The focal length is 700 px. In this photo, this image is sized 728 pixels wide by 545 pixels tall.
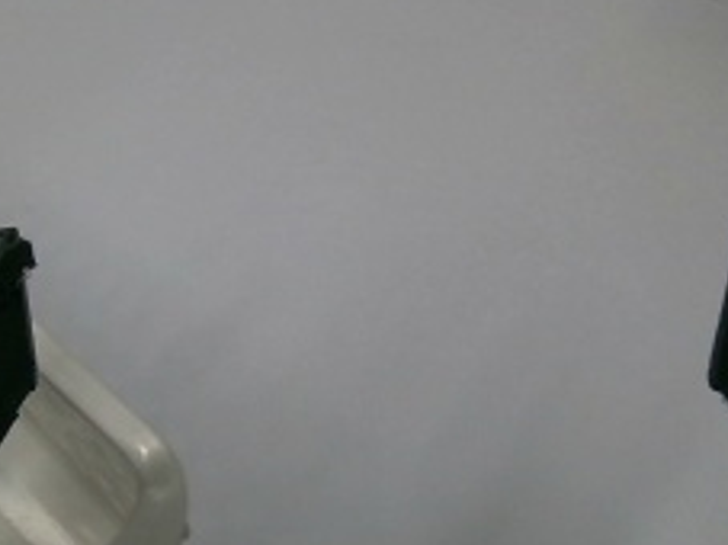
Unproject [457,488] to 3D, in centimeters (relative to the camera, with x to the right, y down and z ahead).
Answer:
(2.5, 5.9, 19.5)

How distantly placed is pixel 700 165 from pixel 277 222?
0.525ft

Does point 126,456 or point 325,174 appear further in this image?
point 325,174

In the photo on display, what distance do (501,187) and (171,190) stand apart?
0.124m

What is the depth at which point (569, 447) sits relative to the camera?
7.96 inches

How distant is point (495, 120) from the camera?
0.927 ft

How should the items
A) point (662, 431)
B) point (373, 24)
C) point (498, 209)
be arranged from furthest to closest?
point (373, 24)
point (498, 209)
point (662, 431)

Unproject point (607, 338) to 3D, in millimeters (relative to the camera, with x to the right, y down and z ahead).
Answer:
(75, 20, 223)

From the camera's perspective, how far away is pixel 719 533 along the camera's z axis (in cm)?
18.8

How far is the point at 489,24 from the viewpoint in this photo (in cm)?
32.2

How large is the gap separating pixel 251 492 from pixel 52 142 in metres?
0.172

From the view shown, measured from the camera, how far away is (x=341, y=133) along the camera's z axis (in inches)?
10.99

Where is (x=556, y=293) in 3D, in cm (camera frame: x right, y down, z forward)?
(6.3, 0.7, 23.3)

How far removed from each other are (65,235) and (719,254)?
0.753 feet

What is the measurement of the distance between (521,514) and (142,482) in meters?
0.119

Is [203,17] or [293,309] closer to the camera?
[293,309]

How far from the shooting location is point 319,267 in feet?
0.786

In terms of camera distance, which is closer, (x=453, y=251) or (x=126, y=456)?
(x=126, y=456)

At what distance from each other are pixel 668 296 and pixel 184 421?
158 mm

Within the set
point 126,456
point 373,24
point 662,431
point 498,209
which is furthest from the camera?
point 373,24

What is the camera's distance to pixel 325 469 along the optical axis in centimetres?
19.8

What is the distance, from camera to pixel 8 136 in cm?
28.1

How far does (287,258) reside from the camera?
241 mm
